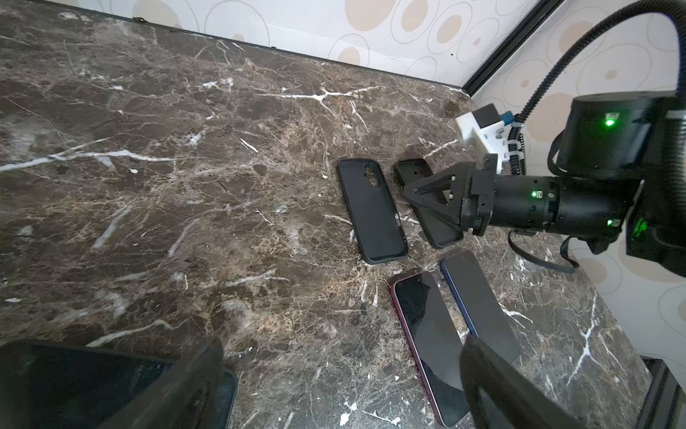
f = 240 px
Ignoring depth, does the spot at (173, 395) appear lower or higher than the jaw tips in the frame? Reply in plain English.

In the frame, the spot at (173, 395) appears lower than the jaw tips.

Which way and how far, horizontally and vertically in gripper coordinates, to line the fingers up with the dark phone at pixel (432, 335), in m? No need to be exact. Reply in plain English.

The alignment correction needed for the dark phone at pixel (432, 335) in gripper coordinates is 0.11 metres right and 0.16 metres down.

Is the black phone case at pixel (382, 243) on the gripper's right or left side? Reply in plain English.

To center on the black phone case at pixel (382, 243), the arm must translate right.

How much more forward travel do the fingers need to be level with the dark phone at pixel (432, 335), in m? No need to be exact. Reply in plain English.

Counting only the direction the gripper points, the dark phone at pixel (432, 335) is ahead of the jaw tips by 0.13 metres.

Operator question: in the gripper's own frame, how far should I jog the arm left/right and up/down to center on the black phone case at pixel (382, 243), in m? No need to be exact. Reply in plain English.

In gripper coordinates, pointing the fingers straight at the black phone case at pixel (382, 243) calls for a shift of 0.06 metres right and 0.09 metres down.

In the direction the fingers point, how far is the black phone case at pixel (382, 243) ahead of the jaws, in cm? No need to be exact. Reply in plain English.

The fingertips would come level with the black phone case at pixel (382, 243) after a forward move of 21 centimetres.

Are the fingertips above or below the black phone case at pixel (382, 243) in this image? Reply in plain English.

The fingertips appear below the black phone case at pixel (382, 243) in the image.

